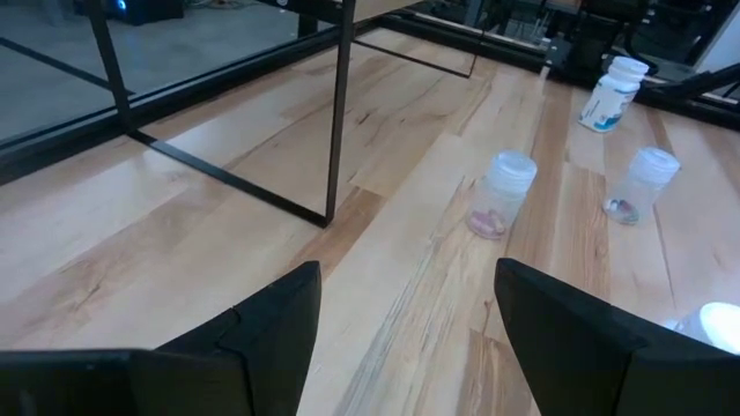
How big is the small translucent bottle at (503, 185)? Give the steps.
True size ≈ 6.8 cm
Endpoints: (478, 233), (521, 152)
Size in pixels = √((521 − 478)² + (233 − 152)²) = 92 px
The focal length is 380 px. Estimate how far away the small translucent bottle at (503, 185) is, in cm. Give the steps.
Depth = focal length × true size ÷ size in pixels = 380 × 6.8 ÷ 92 = 28.1 cm
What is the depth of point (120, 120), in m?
0.319
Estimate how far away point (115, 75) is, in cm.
29.9
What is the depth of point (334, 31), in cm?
58.7
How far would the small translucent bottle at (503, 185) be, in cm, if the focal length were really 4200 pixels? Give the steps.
Depth = focal length × true size ÷ size in pixels = 4200 × 6.8 ÷ 92 = 310.4 cm
